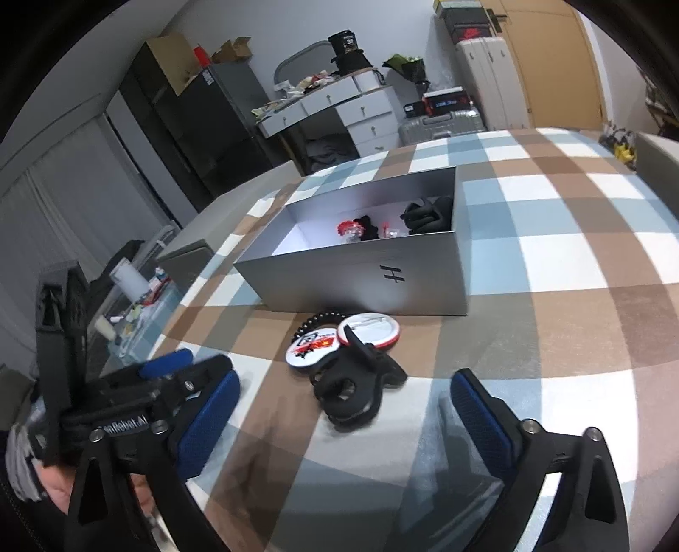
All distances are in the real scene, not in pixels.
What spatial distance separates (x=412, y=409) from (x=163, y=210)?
358.6 centimetres

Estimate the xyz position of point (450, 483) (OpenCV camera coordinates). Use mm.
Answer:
(49, 89, 94)

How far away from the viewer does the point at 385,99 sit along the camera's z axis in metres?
1.265

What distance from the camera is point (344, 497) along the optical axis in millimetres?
108

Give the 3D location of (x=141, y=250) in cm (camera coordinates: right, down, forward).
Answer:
(-153.4, -33.5, 149.0)

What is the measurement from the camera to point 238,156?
1.827 m

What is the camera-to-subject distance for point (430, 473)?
0.102 metres

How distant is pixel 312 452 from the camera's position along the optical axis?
0.443 feet

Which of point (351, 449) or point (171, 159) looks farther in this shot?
point (171, 159)

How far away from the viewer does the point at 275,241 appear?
0.839ft

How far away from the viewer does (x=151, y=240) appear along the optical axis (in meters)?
1.508

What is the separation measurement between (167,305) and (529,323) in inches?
38.92

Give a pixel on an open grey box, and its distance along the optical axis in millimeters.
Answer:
(369, 280), 166 millimeters

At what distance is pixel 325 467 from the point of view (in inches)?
4.93

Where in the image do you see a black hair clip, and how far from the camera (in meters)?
(352, 382), 0.133 meters

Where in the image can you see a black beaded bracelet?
[322, 319]

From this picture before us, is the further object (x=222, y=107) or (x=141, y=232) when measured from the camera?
(x=141, y=232)

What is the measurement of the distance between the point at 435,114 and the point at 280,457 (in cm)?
148.4

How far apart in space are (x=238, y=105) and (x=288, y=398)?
7.083 feet

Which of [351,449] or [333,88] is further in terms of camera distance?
[333,88]
